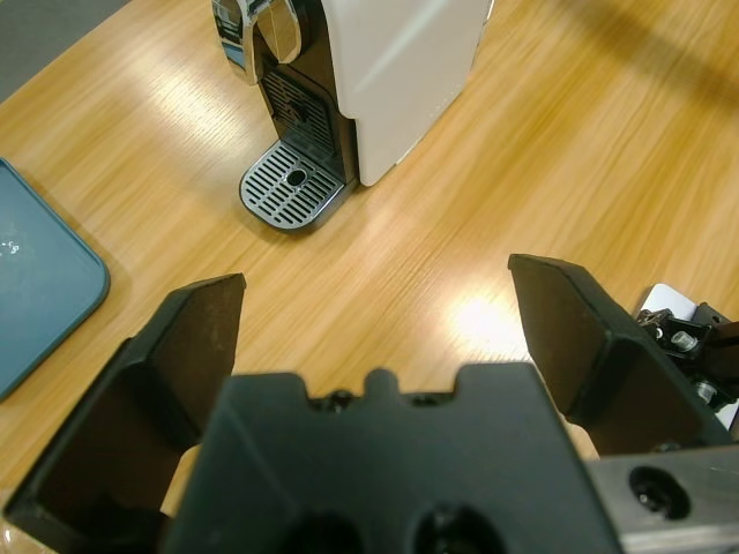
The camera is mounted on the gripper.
**Question:** With fingers that open to 4 cm, is the drip tray @ (289, 191) too wide for the gripper to close around it?
(A) No
(B) Yes
**Answer:** B

**Question:** In comparison to the coffee machine @ (355, 77), how is the drip tray @ (289, 191) placed relative to the camera: farther or closer?
(A) farther
(B) closer
**Answer:** A

**Question:** Tell me whether the drip tray @ (289, 191) needs to go down or up in the image to reach the coffee machine @ (355, 77).
(A) down
(B) up
**Answer:** B

